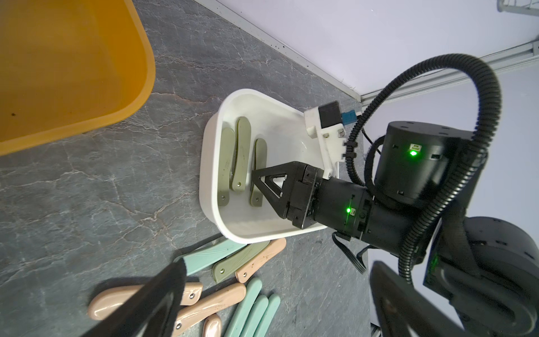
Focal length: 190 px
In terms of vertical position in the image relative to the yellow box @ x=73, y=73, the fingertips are further down.
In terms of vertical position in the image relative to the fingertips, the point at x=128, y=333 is further down.
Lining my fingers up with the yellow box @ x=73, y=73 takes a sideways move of 17.4 centimeters to the left.
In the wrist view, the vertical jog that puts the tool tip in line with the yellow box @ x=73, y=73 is 8.1 centimeters up.
